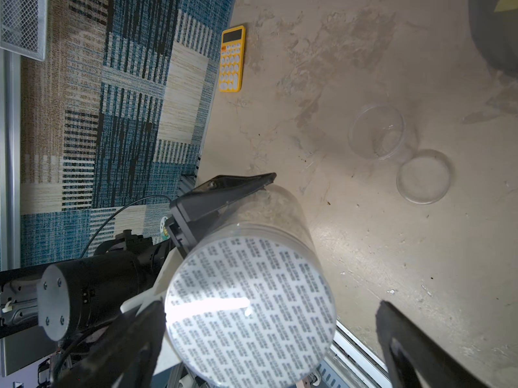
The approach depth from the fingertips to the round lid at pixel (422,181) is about 9.3 inches.
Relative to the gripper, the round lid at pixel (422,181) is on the right.
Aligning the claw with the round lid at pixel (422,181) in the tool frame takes 8.7 inches right and 1.7 inches down.
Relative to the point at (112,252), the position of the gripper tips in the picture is lower.
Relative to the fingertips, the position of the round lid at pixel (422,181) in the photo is higher.
